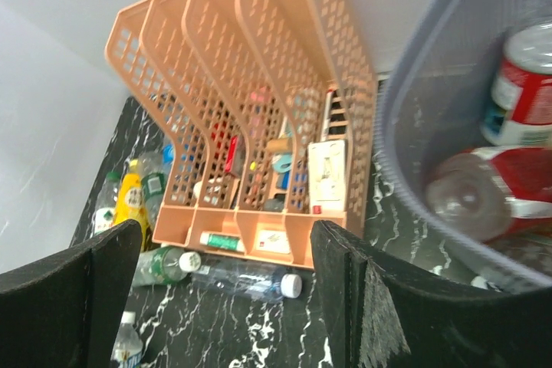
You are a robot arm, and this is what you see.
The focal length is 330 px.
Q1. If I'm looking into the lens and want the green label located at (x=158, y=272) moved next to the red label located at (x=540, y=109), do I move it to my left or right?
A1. Left

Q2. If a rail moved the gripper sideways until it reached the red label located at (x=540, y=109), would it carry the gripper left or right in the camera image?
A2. Right

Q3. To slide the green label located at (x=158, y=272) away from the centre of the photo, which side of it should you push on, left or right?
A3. Right

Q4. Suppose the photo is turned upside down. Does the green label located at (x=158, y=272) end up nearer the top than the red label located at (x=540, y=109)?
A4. Yes

